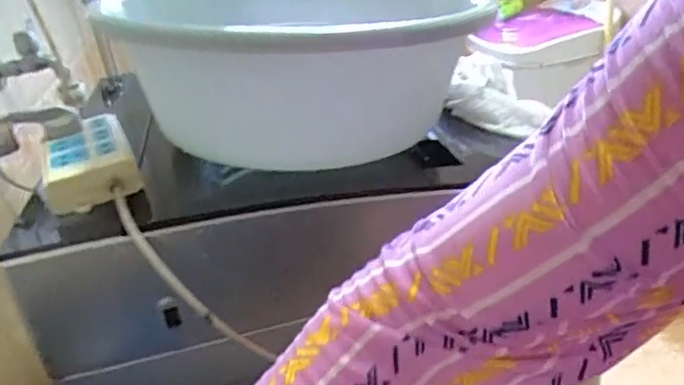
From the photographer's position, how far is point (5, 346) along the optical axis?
66.1 cm

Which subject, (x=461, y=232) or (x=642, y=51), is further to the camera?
(x=461, y=232)

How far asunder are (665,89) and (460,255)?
0.097m

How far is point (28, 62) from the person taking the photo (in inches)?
31.15

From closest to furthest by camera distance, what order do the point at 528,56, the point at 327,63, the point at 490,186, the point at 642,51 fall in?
1. the point at 642,51
2. the point at 490,186
3. the point at 327,63
4. the point at 528,56

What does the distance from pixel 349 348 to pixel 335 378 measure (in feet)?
0.046

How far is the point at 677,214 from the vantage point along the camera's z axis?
0.615 ft

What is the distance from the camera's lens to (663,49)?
0.586 ft

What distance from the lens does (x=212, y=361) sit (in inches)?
19.52

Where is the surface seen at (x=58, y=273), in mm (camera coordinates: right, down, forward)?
(-225, 64, 446)

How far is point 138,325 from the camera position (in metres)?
0.477

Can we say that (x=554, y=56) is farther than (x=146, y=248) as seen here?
Yes

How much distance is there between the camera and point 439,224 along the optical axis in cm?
25.4

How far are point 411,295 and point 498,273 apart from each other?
0.148ft

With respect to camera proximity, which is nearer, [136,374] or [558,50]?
[136,374]

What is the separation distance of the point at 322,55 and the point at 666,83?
0.259m

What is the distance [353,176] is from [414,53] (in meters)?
0.137

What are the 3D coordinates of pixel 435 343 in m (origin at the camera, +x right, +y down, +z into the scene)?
(0.041, 0.066, 0.248)

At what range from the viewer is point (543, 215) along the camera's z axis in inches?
8.16

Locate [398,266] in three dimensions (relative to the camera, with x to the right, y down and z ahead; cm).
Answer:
(2.6, 3.4, 26.0)

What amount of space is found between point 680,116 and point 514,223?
0.216ft

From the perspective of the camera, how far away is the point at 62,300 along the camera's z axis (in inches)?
18.02

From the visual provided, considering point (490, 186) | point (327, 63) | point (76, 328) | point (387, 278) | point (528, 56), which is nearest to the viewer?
point (490, 186)
